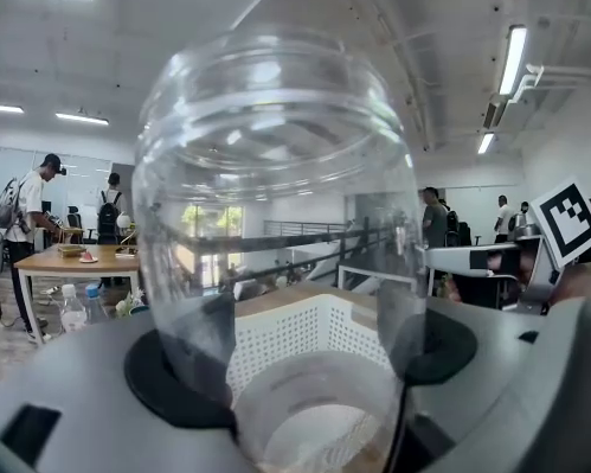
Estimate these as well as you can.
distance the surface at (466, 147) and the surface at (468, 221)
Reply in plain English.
Straight-line distance, the surface at (466, 147) to the surface at (468, 221): 216 centimeters.

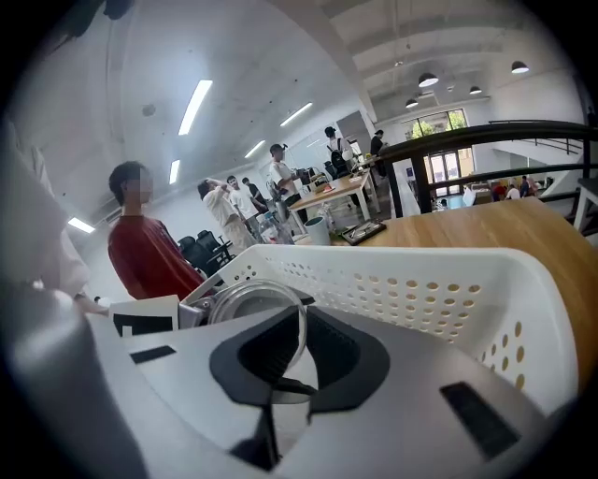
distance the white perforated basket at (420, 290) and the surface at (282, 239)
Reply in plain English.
Straight-line distance, the white perforated basket at (420, 290) to the surface at (282, 239): 46 centimeters.

